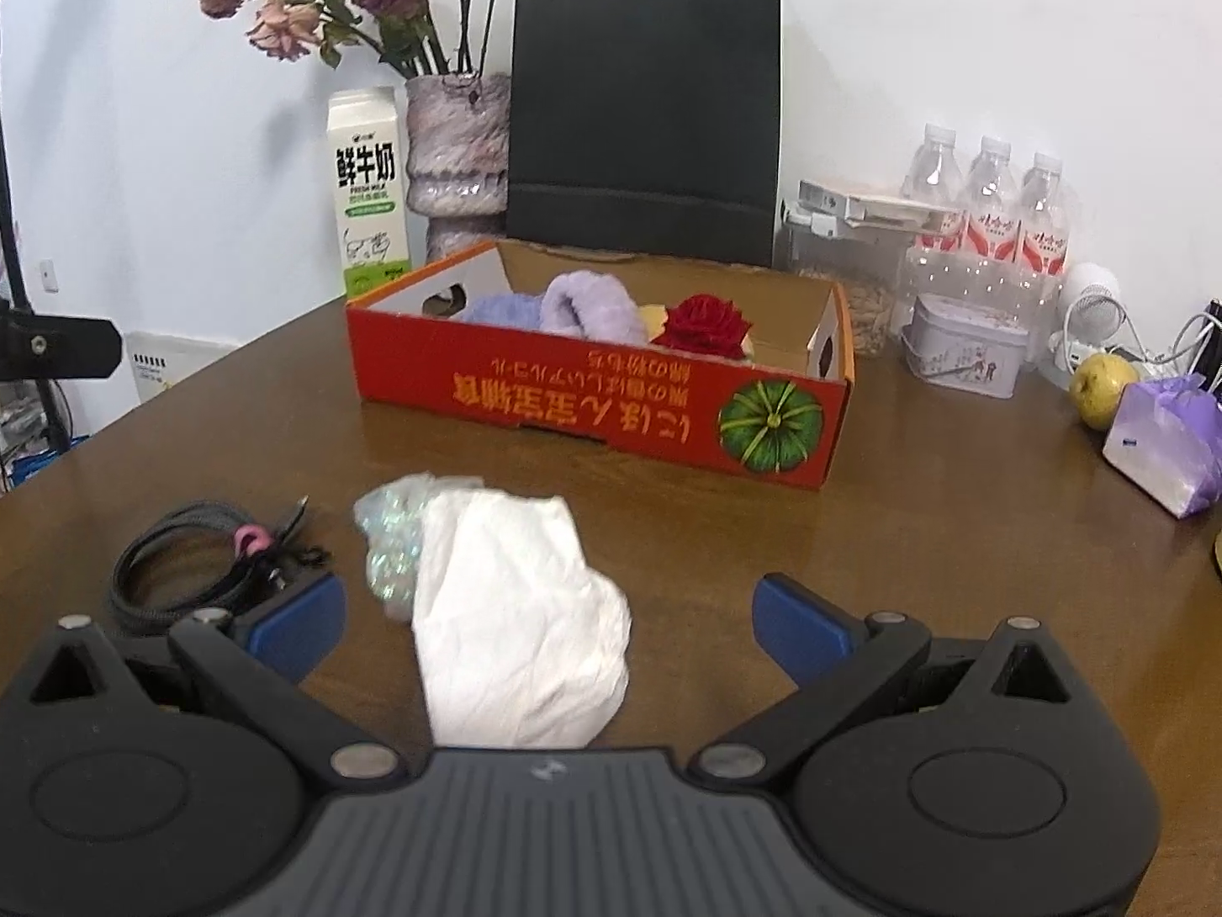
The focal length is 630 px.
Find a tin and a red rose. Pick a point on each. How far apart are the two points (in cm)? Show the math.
Tin: pixel (962, 346), depth ≈ 44.6 cm
Red rose: pixel (706, 325), depth ≈ 35.4 cm
Offset in the image plane ≈ 26.0 cm
Depth offset = 44.6 − 35.4 = 9.2 cm
Straight-line distance = √(offset in the image plane² + depth offset²) = √(26.0² + 9.2²) = 27.6 cm
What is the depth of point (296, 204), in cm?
79.8
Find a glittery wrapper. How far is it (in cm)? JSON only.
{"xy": [390, 539], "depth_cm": 23.6}
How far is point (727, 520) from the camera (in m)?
0.316
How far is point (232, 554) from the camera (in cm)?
28.7
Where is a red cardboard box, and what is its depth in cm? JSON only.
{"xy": [600, 405], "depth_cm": 36.2}
